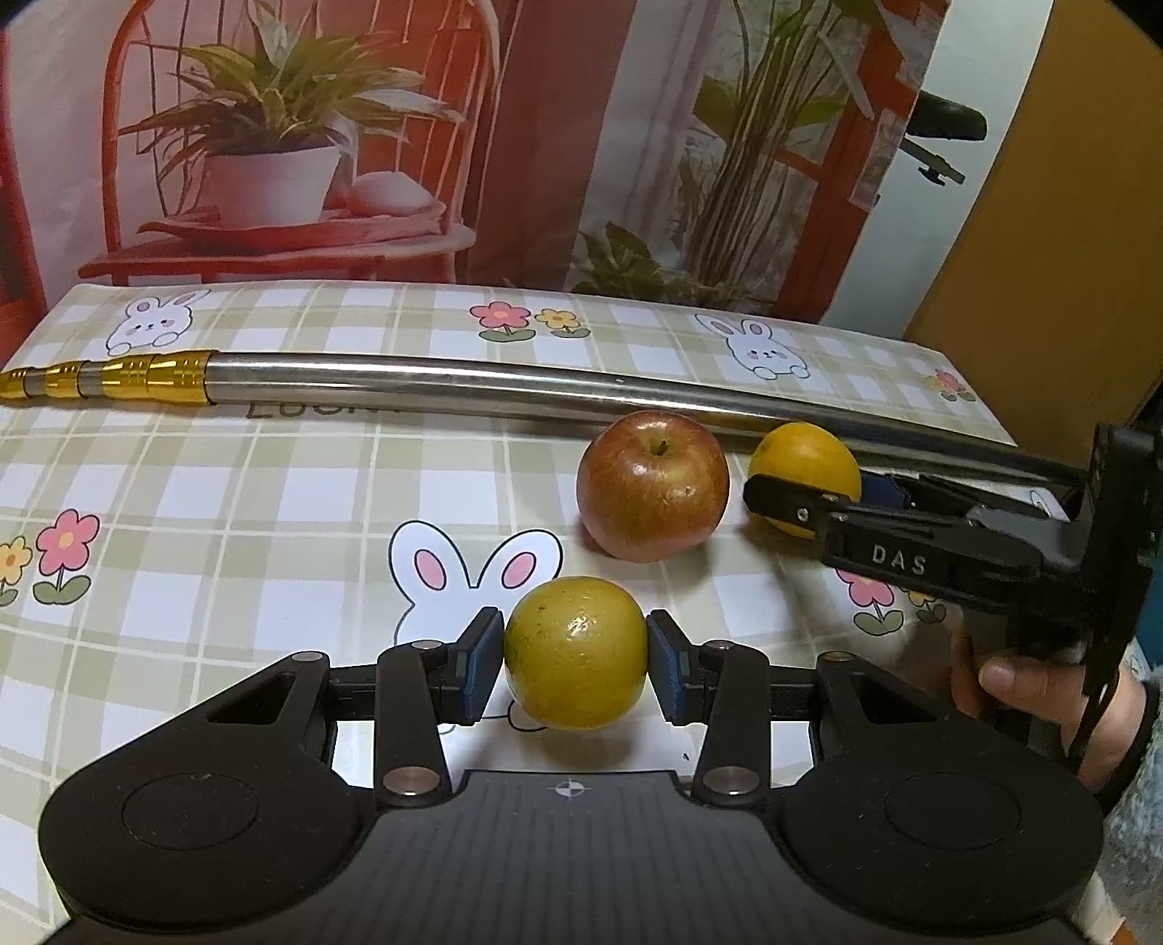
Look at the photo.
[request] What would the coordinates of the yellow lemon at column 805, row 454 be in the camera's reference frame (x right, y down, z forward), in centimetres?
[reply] (11.1, -1.8, 24.3)
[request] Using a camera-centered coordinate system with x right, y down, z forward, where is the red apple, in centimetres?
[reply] (3.0, -0.4, 20.5)
